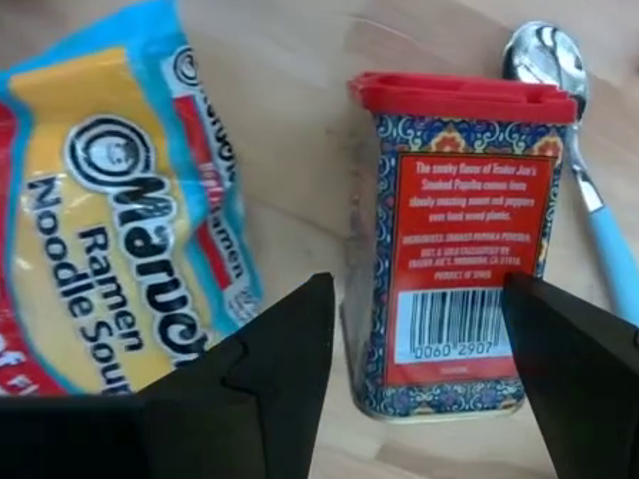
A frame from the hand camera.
Query: Sideways distance, fingertips to the Maruchan beef ramen packet at x=93, y=273?
Result: 0.090 m left
Query: How far away along the pointing direction is the Maruchan beef ramen packet at x=93, y=273 from the gripper fingertips?
Result: roughly 0.018 m
